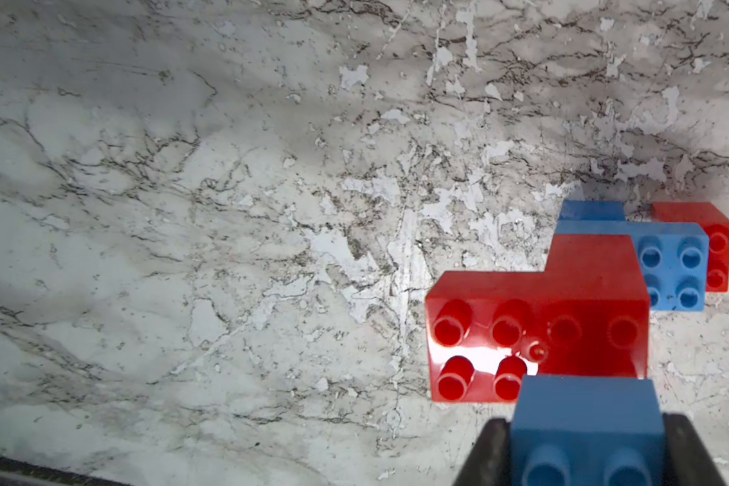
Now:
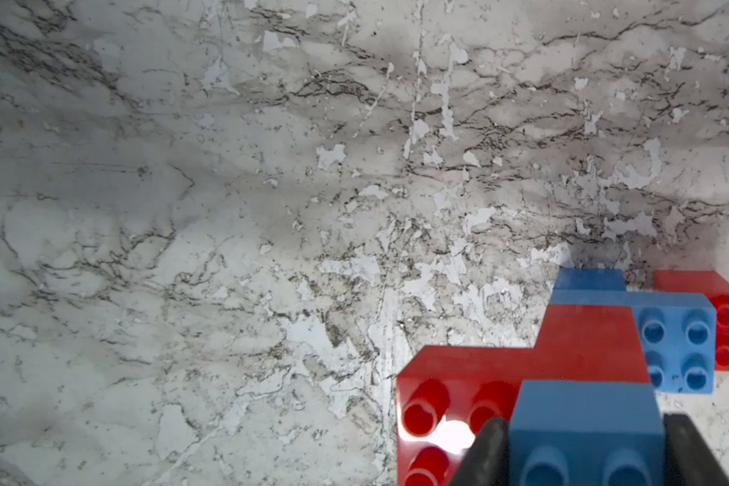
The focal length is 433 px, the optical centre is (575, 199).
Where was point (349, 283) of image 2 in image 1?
[370, 202]
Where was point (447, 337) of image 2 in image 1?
[462, 259]
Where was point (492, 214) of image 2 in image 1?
[510, 147]
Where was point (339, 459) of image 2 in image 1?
[359, 358]
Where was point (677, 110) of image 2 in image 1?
[699, 60]
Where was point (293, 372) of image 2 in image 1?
[316, 279]
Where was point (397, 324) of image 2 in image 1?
[416, 243]
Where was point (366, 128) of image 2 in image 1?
[389, 51]
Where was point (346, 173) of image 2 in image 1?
[369, 95]
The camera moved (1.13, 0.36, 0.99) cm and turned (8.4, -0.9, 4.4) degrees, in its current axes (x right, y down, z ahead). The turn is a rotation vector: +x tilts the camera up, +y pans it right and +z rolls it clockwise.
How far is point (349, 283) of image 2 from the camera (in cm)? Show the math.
Same point in image 1: (370, 202)
Lens distortion: small
Corrected for the turn = (370, 202) rotated by (-8.4, 0.9, -4.4) degrees = (379, 281)
Shift in x = 379 - 349 = 30 px
Pixels from centre = 379 - 575 = -196 px
Depth = (focal length × move right - pixels from centre × move ahead) / shift = (433 × 1.13 - (-196) × 0.99) / 30 = (489.29 - (-194.04)) / 30 = 683.33 / 30 = 22.8 cm
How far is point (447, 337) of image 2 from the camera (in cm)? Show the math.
Same point in image 1: (462, 259)
Lens distortion: small, but non-square pixels can throw off triangulation
Depth by eye ≈ 22.6 cm
